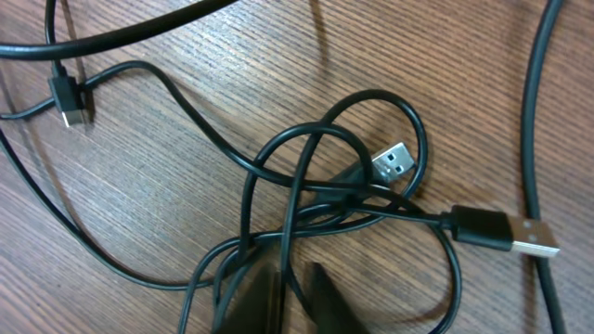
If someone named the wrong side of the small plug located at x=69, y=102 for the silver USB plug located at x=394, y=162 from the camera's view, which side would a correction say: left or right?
right
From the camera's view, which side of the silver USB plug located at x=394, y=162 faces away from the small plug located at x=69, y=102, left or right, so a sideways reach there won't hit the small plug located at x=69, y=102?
right
